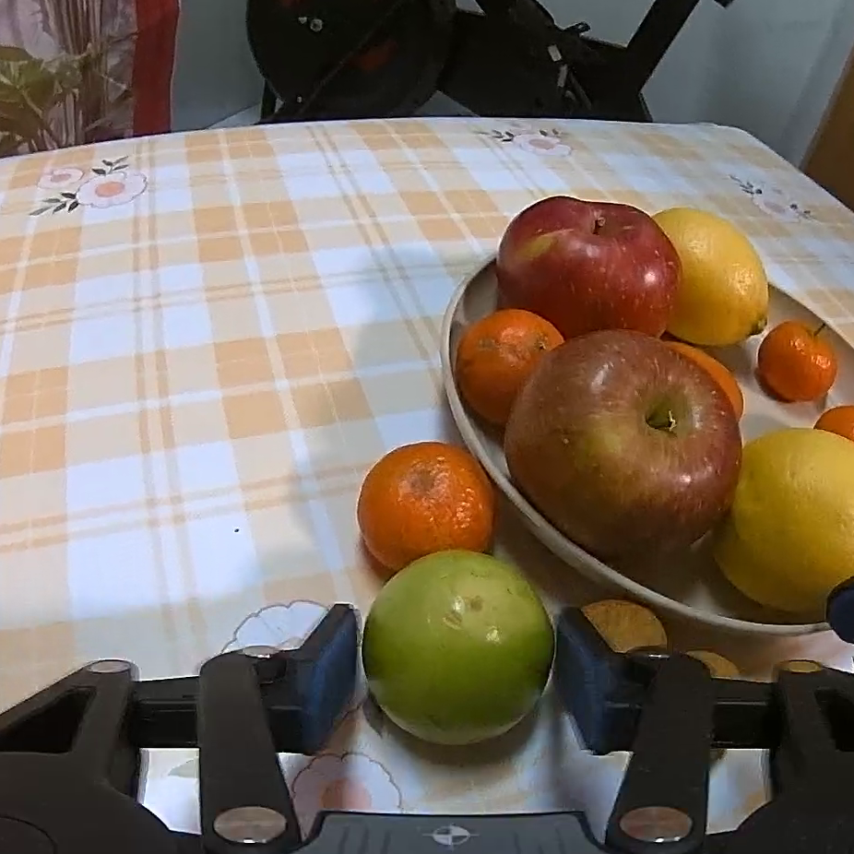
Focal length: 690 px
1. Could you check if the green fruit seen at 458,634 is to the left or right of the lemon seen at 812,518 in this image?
Left
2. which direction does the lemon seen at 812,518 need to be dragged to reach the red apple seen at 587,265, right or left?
Left
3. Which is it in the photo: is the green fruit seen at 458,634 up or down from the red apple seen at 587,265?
Down
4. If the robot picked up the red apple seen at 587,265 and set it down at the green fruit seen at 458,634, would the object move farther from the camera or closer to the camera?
Closer
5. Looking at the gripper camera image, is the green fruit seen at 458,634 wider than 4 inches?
No
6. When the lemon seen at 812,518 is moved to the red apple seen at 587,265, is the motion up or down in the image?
Up
